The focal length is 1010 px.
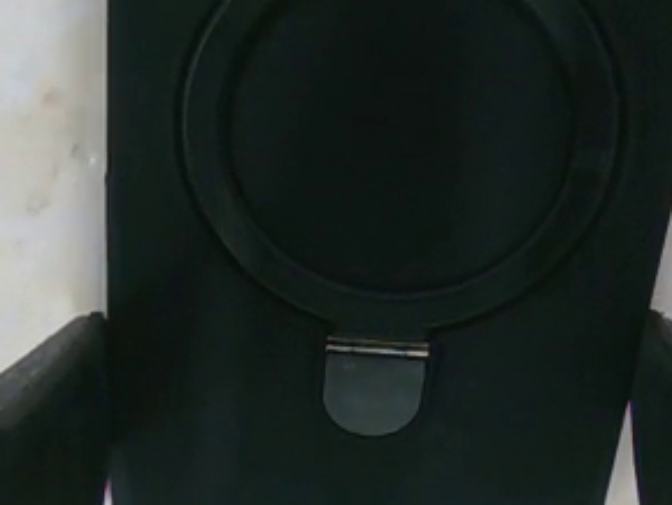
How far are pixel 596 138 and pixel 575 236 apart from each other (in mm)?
14

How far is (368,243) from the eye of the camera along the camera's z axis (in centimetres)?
13.3

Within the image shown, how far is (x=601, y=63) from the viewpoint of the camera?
12.1cm

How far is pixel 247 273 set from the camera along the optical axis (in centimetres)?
13.6

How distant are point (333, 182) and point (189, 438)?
0.04 meters

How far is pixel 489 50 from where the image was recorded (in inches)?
4.75

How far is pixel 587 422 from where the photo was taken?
14.4 cm

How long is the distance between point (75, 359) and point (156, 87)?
0.04 m

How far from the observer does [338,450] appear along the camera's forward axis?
0.15m

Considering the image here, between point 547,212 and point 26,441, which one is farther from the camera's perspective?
point 547,212

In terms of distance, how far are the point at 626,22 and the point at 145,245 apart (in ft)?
0.22

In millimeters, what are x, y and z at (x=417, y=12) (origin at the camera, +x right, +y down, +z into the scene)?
(10, -29, 119)

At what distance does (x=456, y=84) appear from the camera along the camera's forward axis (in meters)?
0.12

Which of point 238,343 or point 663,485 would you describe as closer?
point 663,485

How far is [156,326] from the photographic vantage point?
14.1 cm

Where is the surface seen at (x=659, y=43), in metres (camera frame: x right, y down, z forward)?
(0.040, -0.026, 0.120)

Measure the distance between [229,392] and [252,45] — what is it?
0.05 m

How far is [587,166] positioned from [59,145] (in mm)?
74

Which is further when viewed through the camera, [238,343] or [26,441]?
[238,343]

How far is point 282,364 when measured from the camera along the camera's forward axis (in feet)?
0.47

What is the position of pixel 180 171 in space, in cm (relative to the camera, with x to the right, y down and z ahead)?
(-2.0, -1.1, 13.1)
